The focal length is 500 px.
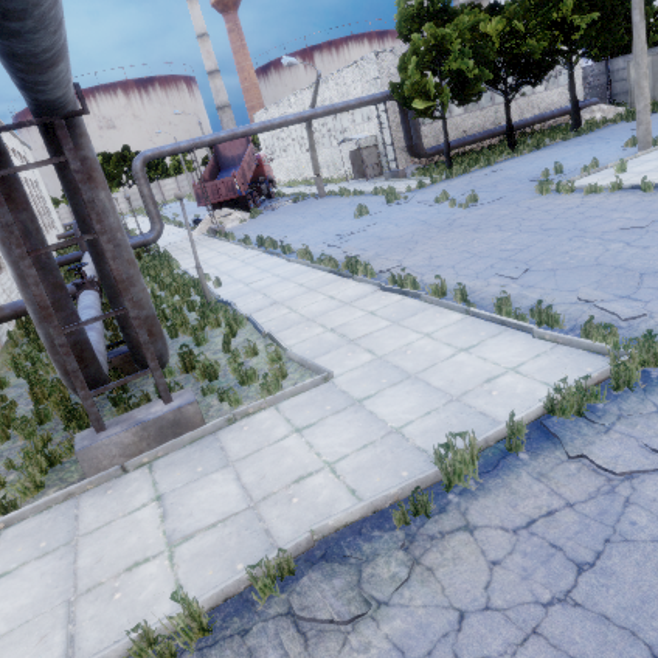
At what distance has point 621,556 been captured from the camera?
13.8ft

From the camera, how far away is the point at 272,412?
306 inches

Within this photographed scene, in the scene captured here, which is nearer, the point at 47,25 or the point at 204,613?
the point at 47,25

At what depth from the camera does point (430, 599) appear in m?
4.26

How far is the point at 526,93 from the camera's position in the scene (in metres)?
38.2

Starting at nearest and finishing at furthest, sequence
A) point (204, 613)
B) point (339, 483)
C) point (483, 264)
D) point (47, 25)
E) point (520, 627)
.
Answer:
1. point (47, 25)
2. point (520, 627)
3. point (204, 613)
4. point (339, 483)
5. point (483, 264)

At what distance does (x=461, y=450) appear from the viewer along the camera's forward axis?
212 inches

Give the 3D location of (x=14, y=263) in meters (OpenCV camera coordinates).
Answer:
(-4.23, -0.90, 6.54)

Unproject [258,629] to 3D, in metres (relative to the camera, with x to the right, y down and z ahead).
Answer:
(-0.61, 2.55, 4.39)

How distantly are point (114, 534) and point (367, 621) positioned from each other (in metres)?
3.38

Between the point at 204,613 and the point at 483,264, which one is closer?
the point at 204,613

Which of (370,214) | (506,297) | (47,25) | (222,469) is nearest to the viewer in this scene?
(47,25)

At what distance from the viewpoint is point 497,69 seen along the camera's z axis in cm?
2682

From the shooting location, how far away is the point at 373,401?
7.34 metres

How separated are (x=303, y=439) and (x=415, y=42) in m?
25.6

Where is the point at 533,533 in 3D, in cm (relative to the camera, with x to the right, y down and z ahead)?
(182, 181, 461)

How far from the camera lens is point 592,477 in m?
5.04

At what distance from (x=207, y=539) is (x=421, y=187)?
2283 centimetres

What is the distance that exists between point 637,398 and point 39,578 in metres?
7.08

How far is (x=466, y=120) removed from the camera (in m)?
35.1

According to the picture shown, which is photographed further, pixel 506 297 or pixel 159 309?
pixel 159 309

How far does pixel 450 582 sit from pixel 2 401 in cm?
1071

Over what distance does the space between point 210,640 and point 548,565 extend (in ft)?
9.61
